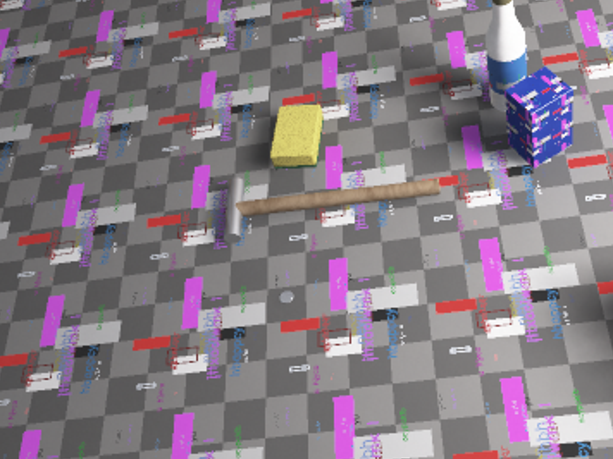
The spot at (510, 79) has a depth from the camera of 4.8 ft.
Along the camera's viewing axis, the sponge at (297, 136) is 5.0 ft out.
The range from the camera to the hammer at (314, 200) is 4.8 ft.
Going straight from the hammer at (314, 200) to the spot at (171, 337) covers 1.0 ft.
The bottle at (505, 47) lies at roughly 4.6 ft from the camera.
